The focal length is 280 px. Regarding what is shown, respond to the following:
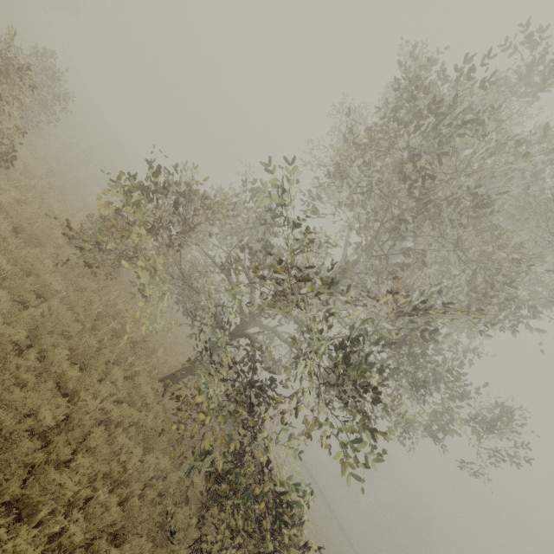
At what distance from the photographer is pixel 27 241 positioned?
8.55m

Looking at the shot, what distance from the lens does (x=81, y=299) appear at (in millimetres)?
8789

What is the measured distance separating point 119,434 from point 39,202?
8.52 m

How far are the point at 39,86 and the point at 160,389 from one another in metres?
14.1

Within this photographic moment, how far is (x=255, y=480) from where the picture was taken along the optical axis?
19.7 feet

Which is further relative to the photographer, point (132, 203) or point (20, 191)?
point (20, 191)

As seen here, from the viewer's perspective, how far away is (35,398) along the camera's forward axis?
527 centimetres

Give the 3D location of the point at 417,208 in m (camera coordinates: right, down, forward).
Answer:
(2.85, -1.39, 5.61)

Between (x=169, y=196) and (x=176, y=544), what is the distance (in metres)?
8.56

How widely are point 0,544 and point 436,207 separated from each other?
29.8 feet

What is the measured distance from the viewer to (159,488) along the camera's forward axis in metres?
7.69

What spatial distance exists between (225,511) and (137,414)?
3.75 metres

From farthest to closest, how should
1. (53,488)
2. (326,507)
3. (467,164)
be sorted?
(326,507)
(467,164)
(53,488)

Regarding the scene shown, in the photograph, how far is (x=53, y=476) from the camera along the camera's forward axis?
4.71 m

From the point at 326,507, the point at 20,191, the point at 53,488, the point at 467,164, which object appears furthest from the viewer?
the point at 326,507

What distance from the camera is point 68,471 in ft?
16.8

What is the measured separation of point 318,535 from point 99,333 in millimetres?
23079

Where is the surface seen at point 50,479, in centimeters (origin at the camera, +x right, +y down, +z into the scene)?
(-384, 344, 470)

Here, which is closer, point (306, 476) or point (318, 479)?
point (306, 476)

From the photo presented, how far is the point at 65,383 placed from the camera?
6770 mm

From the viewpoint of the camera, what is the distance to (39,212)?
9.73m

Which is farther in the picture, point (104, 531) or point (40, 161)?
point (40, 161)
